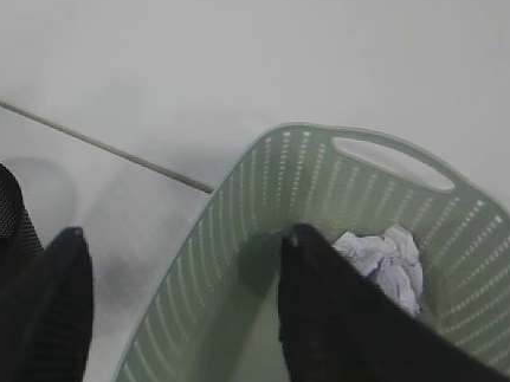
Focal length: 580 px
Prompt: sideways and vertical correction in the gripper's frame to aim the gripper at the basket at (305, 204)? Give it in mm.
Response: 85 mm to the right and 136 mm down

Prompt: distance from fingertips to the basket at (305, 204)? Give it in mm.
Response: About 276 mm

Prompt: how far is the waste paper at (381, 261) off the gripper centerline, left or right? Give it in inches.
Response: 4.7 in to the right

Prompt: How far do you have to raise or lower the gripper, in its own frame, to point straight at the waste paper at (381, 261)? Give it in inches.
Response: 5.8 in down

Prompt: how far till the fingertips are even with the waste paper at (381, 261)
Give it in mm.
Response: About 178 mm

